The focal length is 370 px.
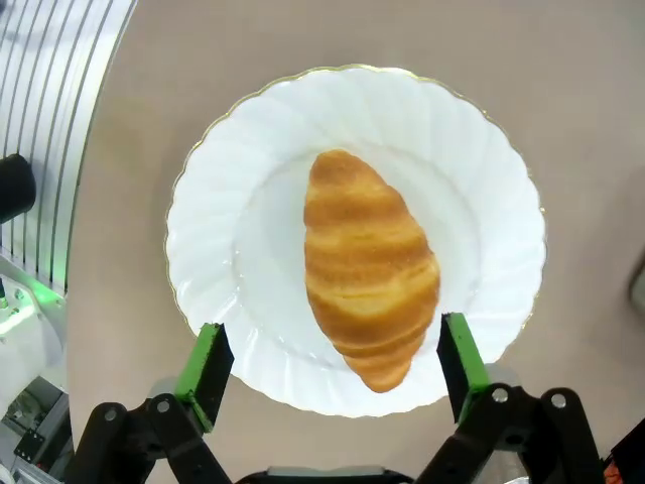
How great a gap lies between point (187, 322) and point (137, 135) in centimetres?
12.1

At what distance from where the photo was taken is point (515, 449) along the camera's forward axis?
0.082 m

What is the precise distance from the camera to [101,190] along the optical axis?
20.8 centimetres

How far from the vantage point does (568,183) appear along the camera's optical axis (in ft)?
0.593

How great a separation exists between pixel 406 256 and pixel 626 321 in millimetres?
215

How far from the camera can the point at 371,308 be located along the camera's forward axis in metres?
0.165

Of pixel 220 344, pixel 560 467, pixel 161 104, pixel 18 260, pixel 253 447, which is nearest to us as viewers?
pixel 560 467

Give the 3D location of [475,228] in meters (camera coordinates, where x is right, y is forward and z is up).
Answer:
(0.083, 0.187, 0.011)

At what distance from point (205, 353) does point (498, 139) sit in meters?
0.165

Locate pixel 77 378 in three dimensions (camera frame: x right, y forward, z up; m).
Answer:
(-0.245, 0.289, -0.129)

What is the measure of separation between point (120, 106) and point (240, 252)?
4.65 inches

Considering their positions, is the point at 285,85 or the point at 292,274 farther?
the point at 292,274

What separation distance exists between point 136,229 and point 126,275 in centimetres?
3.9

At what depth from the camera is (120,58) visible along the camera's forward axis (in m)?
0.174

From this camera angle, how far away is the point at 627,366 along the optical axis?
23.2 cm

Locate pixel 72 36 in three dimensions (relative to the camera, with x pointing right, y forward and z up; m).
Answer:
(-0.284, 0.290, 0.240)

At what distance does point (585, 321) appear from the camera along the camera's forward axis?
217 mm

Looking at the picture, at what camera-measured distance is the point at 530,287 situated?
19.4 cm

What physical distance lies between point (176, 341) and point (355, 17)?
241 millimetres

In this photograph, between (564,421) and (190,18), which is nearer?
(564,421)

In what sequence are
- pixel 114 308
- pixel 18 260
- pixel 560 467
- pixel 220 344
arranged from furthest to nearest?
pixel 18 260 > pixel 114 308 > pixel 220 344 > pixel 560 467

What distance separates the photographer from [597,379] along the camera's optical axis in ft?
0.783

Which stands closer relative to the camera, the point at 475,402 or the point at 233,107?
the point at 475,402
